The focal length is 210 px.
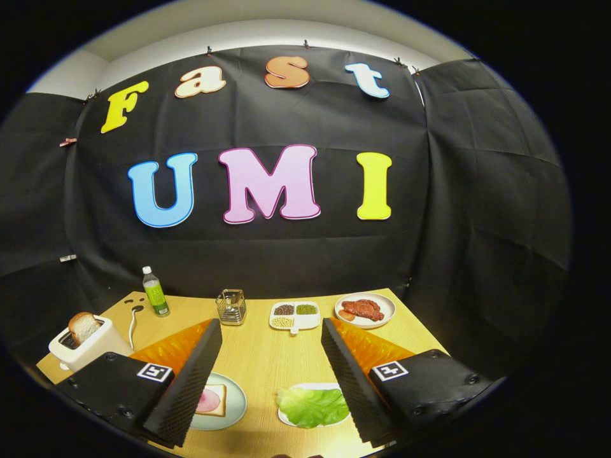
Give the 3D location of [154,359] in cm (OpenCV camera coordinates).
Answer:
(-7.3, 7.6, 6.3)

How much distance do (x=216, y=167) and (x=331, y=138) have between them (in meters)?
0.457

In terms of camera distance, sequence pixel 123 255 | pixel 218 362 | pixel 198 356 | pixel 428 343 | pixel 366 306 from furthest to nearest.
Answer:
pixel 123 255 > pixel 366 306 > pixel 428 343 > pixel 218 362 > pixel 198 356

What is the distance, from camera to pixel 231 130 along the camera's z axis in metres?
0.673

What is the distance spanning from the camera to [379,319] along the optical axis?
1.798 feet

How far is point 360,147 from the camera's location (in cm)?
76.6

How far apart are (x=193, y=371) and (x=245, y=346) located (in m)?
0.501

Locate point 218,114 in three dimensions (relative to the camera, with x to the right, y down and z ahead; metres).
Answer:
(-0.318, -0.526, 0.649)

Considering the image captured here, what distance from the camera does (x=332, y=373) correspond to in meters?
0.366

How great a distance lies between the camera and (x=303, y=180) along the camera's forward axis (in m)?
0.752

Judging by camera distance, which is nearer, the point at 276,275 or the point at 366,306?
the point at 366,306

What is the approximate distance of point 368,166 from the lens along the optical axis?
78.7 cm

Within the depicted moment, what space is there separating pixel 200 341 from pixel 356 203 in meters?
0.783

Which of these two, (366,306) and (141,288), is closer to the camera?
(366,306)

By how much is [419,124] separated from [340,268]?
0.889 m

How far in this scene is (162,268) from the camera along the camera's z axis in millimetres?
726

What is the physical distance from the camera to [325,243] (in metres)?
0.815

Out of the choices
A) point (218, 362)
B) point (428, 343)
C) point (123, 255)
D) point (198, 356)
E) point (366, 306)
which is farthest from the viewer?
point (123, 255)

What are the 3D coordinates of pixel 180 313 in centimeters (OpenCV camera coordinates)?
(-44.5, 35.6, 59.9)

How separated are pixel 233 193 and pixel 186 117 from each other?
440 mm

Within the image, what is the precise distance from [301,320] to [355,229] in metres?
0.450

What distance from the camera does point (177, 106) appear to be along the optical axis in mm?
607

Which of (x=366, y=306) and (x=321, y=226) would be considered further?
(x=321, y=226)
